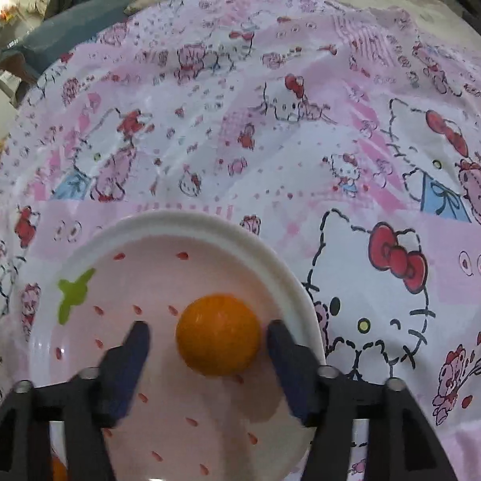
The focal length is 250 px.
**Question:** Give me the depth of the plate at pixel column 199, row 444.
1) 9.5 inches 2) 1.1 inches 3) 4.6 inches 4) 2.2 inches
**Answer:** 3) 4.6 inches

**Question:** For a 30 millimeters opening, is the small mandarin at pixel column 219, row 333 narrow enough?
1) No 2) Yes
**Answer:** 1) No

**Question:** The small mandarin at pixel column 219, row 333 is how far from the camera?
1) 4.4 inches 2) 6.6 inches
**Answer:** 1) 4.4 inches

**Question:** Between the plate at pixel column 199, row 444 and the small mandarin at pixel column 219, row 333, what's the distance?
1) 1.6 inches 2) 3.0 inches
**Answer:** 2) 3.0 inches

